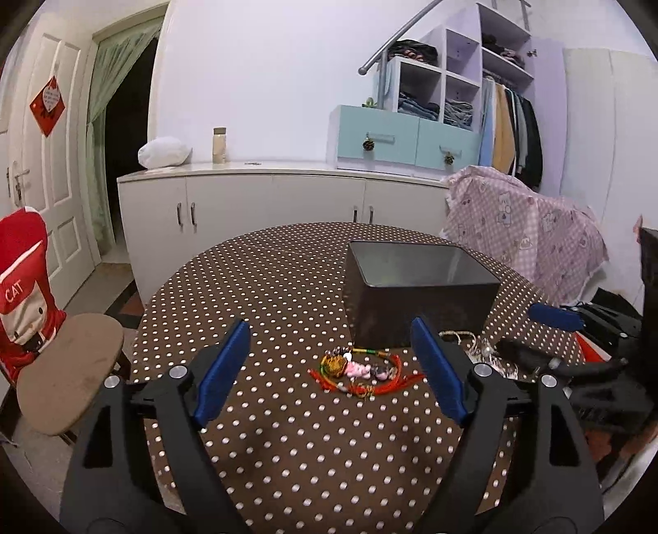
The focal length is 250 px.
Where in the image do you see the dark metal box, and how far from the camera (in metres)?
(419, 296), 0.194 metres

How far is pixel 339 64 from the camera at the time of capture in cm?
116.0

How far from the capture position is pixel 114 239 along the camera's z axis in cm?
171.1

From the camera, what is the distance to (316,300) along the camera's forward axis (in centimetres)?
28.1

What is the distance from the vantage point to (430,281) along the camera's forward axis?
19.7 centimetres

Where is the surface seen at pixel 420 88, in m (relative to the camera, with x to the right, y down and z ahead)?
(0.506, -0.938, 1.152)

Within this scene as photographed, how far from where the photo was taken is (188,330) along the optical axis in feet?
0.687

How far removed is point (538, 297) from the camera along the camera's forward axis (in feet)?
0.960

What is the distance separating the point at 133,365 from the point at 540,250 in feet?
3.542

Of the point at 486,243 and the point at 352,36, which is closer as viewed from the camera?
the point at 486,243

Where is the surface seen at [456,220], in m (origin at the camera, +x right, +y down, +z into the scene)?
(0.580, -0.154, 1.069)

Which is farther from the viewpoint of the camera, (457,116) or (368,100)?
(368,100)

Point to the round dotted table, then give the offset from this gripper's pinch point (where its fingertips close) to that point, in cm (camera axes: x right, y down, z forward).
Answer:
[263,283], offset (-8.2, 0.1, 17.3)

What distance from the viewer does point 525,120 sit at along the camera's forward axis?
37.69 inches

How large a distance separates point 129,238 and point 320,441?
1.286 m

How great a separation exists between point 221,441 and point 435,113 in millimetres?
1331

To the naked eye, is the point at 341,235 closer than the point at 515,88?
Yes

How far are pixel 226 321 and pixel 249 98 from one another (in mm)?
1396

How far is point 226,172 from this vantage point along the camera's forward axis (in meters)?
0.919
